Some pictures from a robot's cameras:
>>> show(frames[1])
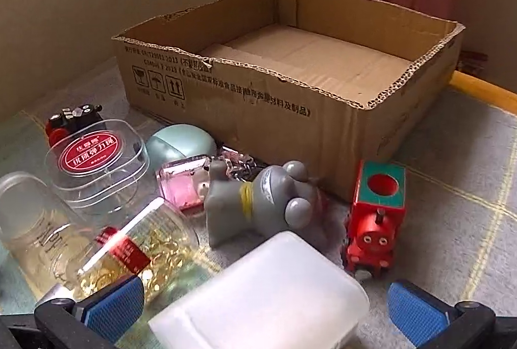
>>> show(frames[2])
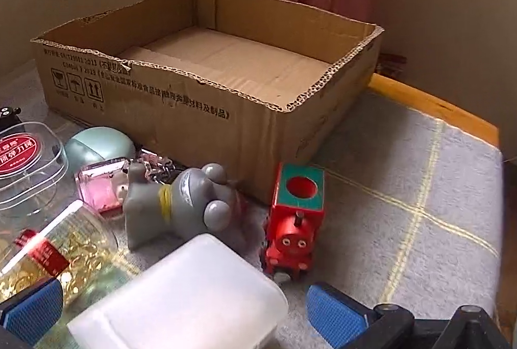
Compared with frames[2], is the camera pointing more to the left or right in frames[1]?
left
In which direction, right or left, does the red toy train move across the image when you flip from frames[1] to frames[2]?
left
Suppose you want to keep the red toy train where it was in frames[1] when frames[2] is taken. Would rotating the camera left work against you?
no
